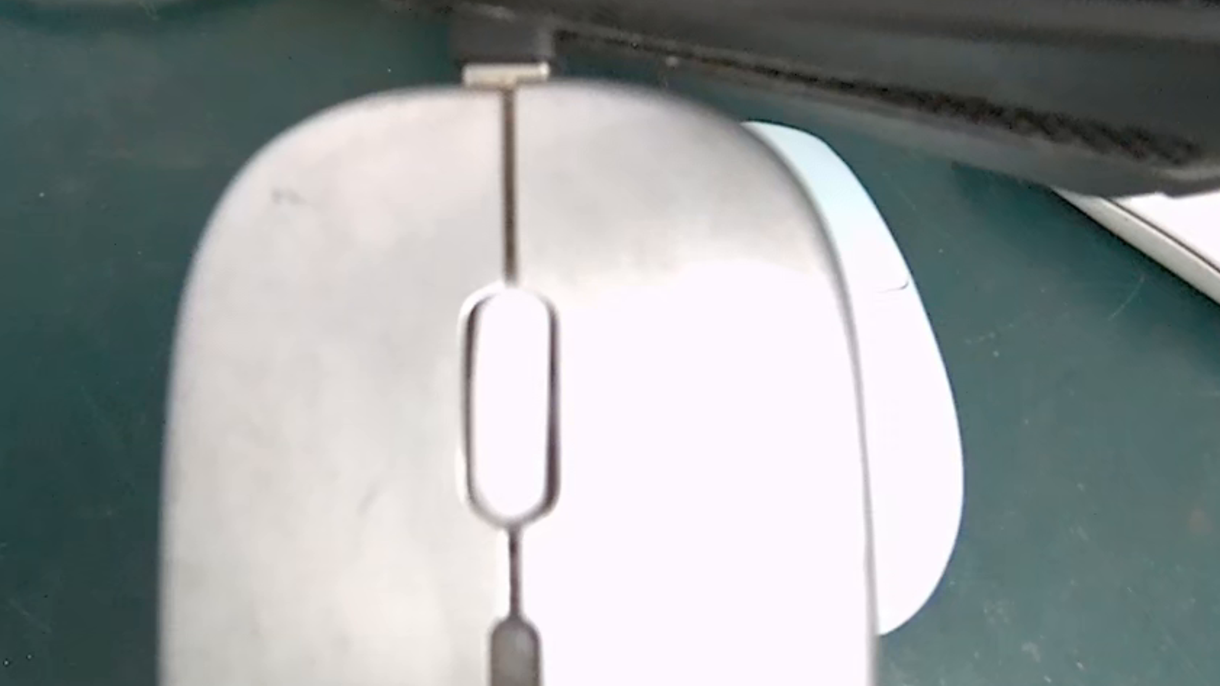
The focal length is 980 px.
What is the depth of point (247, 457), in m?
0.079
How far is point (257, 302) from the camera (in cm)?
8.1
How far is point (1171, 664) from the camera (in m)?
0.217
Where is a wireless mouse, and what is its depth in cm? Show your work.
Position in the image: (522, 588)
Opposite edges: (161, 647), (872, 647)
Size in pixels = 872 − 161 = 711 px
Real size ≈ 5.7 cm
Depth = focal length × real size ÷ size in pixels = 980 × 5.7 ÷ 711 = 7.9 cm
